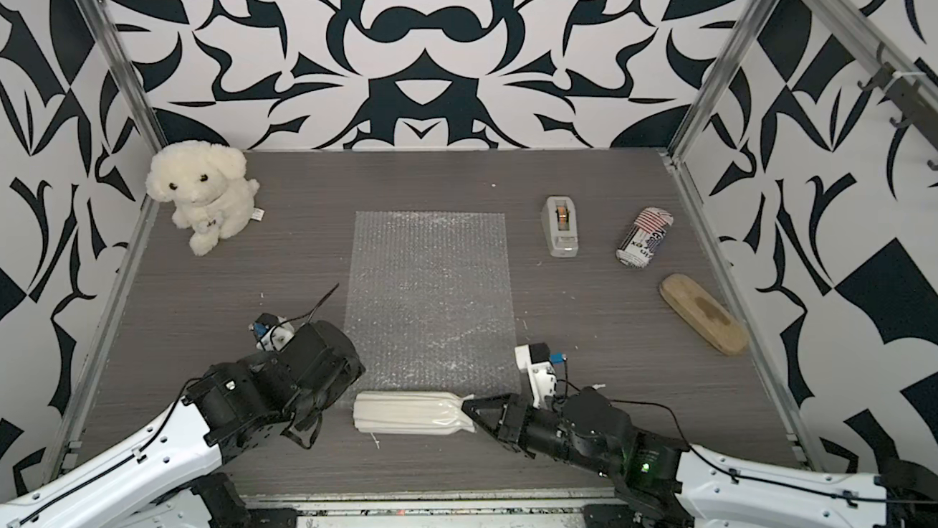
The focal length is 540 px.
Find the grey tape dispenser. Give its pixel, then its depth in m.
(561, 215), 1.055 m
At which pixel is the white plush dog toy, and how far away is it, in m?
(215, 198), 0.992 m
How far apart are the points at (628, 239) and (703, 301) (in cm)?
16.6
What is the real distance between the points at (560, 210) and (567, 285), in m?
0.148
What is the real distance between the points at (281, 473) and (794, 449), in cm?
78.9
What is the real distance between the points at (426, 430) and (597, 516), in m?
0.265
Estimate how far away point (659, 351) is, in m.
0.931
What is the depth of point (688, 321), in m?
0.958
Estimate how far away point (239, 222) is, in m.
1.061
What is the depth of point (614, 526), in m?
0.758
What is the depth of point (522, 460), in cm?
83.0
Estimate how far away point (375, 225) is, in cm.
109.4
